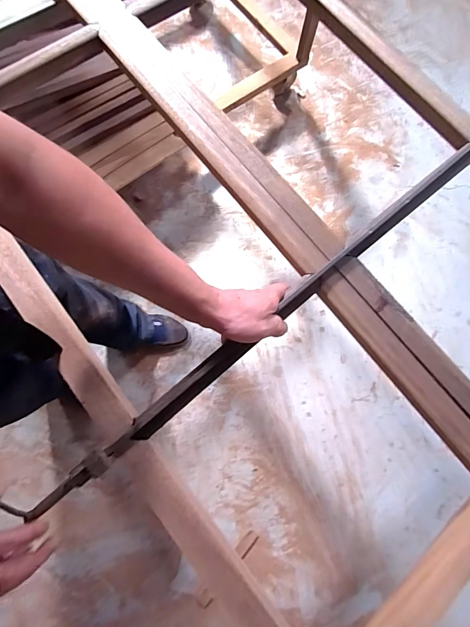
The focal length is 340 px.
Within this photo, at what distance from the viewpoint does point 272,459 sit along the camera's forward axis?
1157 millimetres

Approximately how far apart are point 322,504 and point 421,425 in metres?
0.394

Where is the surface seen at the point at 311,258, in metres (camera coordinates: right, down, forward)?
(0.107, -0.084, 0.461)

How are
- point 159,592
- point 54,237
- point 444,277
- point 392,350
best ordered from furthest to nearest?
point 444,277 > point 159,592 > point 392,350 > point 54,237

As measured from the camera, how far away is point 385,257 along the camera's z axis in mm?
1219

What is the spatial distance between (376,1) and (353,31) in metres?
1.353

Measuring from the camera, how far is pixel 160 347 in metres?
1.177

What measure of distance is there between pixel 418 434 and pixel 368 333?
2.856ft

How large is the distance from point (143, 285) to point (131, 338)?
758mm

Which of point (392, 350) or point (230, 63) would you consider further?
point (230, 63)

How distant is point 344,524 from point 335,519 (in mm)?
29

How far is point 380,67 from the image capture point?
1.695ft

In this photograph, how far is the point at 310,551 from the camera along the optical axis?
1121 mm

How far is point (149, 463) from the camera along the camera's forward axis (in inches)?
17.01

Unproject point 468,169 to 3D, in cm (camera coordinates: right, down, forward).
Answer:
(91.6, -58.1, 121.9)

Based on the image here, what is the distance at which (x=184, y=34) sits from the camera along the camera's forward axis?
1.323m

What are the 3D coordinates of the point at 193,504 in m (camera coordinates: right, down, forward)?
(-0.046, 0.205, 0.434)

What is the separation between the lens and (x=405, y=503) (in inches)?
44.94

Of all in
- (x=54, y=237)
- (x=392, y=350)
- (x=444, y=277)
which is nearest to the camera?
(x=54, y=237)

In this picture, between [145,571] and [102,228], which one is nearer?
[102,228]

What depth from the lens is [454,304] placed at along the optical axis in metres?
1.208

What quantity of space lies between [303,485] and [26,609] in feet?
2.831

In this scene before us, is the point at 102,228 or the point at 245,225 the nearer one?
the point at 102,228
